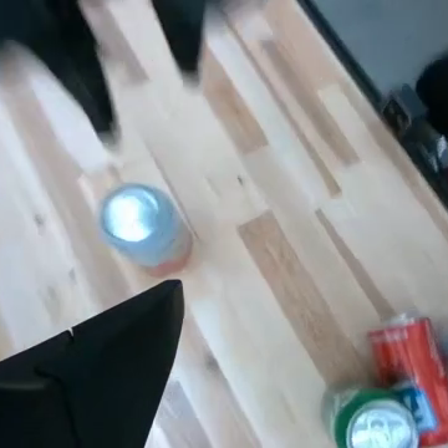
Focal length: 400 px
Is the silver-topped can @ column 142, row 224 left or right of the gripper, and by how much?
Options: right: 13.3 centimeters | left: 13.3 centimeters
left: 13.3 centimeters
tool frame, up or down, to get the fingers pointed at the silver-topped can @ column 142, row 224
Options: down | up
down
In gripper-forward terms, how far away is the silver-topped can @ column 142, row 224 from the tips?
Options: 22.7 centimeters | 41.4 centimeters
22.7 centimeters
